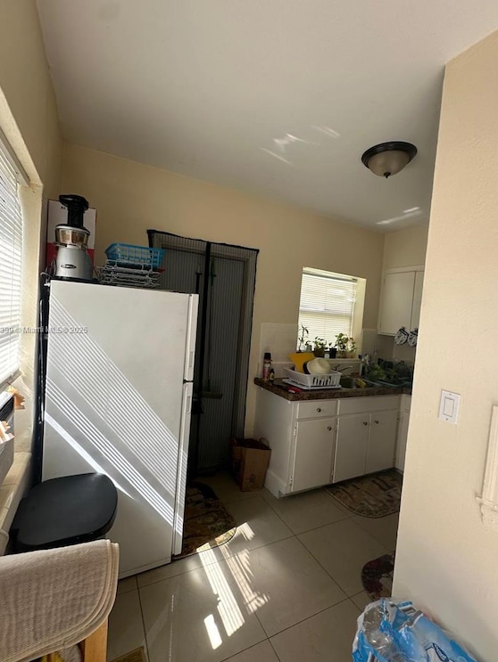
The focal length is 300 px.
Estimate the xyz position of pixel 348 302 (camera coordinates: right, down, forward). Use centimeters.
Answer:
(116, -33, 344)

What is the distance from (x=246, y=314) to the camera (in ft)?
9.08

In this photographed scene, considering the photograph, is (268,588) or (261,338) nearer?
(268,588)

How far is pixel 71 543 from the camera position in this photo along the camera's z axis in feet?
3.73

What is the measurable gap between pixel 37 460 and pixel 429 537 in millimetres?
1769

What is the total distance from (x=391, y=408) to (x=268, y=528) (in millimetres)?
1573

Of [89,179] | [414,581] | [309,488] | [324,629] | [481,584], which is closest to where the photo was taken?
[481,584]

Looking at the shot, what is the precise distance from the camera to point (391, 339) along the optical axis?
3481mm

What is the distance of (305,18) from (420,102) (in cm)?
70

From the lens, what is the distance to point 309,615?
1490 mm

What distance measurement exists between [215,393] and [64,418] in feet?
4.57

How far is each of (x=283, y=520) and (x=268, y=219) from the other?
2503 millimetres

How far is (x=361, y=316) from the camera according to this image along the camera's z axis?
11.1 ft

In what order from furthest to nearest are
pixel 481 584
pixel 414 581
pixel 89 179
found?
pixel 89 179 → pixel 414 581 → pixel 481 584

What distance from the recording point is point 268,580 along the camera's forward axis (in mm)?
1680

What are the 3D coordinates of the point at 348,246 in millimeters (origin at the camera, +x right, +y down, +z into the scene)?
(1087, -920, 3208)

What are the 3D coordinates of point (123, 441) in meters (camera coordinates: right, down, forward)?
(-0.64, 0.57, 1.55)

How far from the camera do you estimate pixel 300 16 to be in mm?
1031

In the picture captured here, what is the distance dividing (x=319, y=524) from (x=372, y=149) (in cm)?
254

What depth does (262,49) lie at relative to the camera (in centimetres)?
118

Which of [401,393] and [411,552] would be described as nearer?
[411,552]

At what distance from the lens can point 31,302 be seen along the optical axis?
4.76 ft

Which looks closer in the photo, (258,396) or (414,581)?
(414,581)
